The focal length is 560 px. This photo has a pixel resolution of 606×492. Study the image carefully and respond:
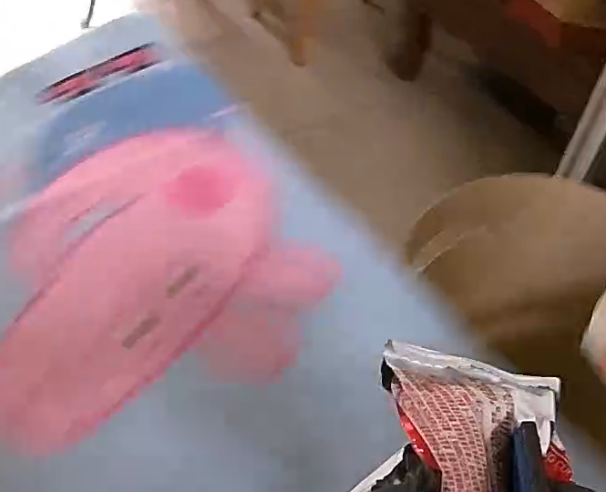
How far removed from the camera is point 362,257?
23.2 centimetres

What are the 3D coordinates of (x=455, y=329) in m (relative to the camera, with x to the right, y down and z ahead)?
(0.059, 0.032, 0.210)

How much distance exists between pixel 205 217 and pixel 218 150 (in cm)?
4.4

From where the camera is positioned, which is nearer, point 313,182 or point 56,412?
point 56,412

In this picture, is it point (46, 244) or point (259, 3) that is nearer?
point (46, 244)

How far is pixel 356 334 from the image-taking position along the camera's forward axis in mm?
208

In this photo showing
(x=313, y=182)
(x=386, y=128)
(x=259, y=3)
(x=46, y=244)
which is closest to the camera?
(x=46, y=244)

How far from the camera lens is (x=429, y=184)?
1.31 metres

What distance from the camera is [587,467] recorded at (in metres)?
0.17

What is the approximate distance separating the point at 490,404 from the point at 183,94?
0.25 meters

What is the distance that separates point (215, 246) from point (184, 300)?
0.03 m

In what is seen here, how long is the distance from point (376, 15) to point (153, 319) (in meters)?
1.95

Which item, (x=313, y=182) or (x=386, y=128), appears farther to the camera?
(x=386, y=128)

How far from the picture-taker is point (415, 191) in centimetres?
129.7

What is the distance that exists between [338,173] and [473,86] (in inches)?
24.00

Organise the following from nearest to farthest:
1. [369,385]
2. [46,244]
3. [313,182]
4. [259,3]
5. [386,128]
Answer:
[369,385], [46,244], [313,182], [386,128], [259,3]

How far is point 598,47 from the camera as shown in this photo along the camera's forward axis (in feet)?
3.47

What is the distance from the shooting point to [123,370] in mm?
197

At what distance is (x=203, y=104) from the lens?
297mm

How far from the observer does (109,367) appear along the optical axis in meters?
0.20

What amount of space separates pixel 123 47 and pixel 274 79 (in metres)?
1.32

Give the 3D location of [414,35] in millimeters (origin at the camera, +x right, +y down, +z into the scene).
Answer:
(291, -616, 1540)

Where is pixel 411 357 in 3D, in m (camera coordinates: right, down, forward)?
(0.022, 0.023, 0.113)
